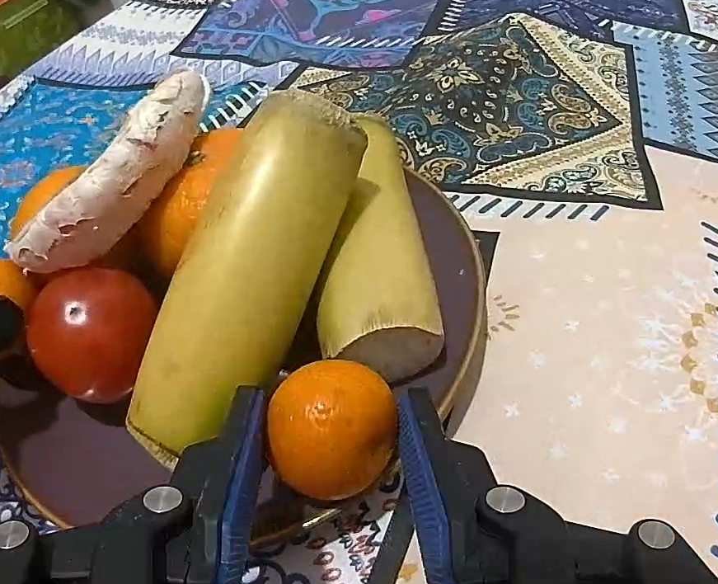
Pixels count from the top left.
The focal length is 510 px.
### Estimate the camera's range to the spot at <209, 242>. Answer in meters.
It's 0.130 meters away.

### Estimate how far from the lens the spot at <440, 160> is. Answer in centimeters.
Roughly 25.1 centimeters from the viewpoint.

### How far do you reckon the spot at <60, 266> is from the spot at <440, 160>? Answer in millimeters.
I'd say 184 millimeters.

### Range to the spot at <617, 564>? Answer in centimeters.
6.4 centimeters, roughly.

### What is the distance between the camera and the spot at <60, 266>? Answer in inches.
Approximately 5.7 inches.

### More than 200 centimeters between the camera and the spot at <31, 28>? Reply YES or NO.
NO

